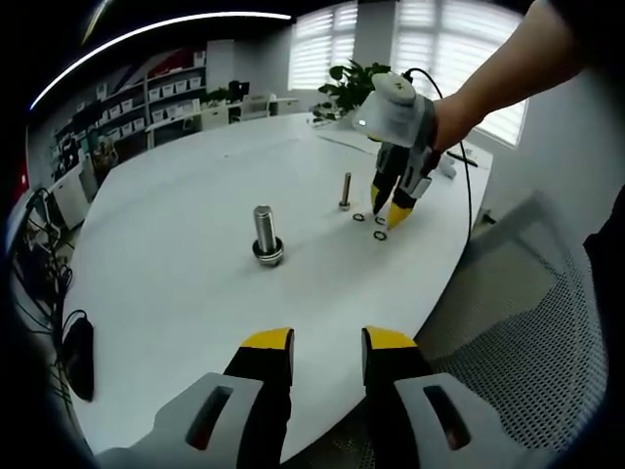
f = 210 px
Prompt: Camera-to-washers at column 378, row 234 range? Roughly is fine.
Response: 29 cm.

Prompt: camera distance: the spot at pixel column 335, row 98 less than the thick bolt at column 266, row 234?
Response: No.

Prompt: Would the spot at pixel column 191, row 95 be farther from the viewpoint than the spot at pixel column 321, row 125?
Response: Yes.

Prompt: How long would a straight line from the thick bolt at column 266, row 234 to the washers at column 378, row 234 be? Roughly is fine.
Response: 16 cm.

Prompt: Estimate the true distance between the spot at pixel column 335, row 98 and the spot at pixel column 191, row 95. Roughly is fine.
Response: 566 cm.

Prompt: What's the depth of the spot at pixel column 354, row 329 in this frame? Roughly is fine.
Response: 18 cm.

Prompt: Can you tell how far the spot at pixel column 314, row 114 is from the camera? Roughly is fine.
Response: 80 cm.

